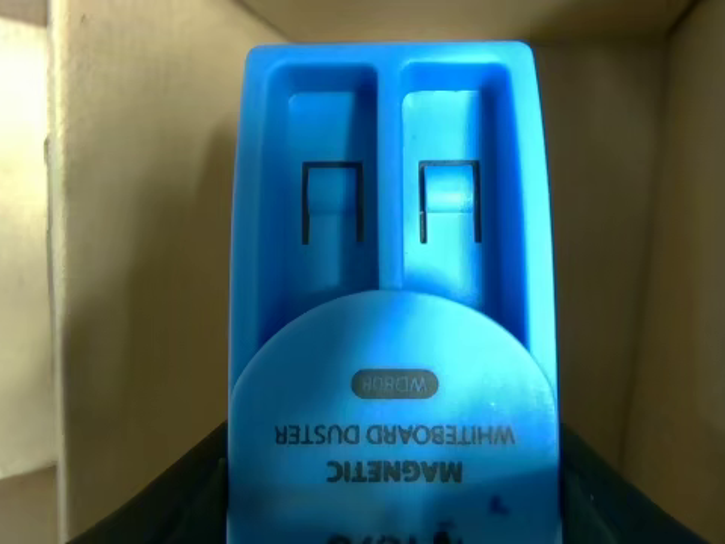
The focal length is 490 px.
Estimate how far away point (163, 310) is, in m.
0.134
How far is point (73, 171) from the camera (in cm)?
10.3
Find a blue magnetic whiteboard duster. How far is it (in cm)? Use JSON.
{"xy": [393, 438], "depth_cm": 7.0}
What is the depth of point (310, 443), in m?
0.070
